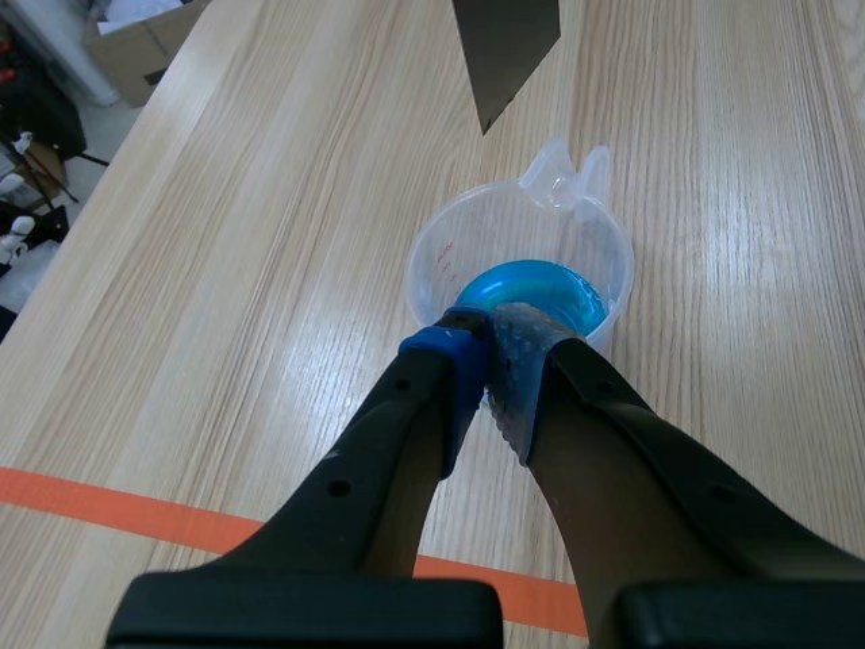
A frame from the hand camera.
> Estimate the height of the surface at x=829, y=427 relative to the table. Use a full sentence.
Relative to the table, the height of the surface at x=829, y=427 is 0.0 cm.
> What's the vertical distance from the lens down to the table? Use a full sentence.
The camera is 26.6 cm above the table.
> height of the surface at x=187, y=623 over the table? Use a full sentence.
The surface at x=187, y=623 is 22.3 cm above the table.
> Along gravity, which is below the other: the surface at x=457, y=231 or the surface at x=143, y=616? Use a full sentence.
Of the surface at x=457, y=231 and the surface at x=143, y=616, the surface at x=457, y=231 is lower.
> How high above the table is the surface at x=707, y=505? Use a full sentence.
Relative to the table, the height of the surface at x=707, y=505 is 19.5 cm.
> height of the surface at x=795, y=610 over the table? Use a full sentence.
Measured up from the table, the surface at x=795, y=610 is at 21.2 cm.
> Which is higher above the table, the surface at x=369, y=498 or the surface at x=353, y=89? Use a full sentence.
The one that's higher is the surface at x=369, y=498.
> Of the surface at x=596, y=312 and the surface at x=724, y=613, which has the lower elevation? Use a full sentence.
Of the surface at x=596, y=312 and the surface at x=724, y=613, the surface at x=596, y=312 is lower.
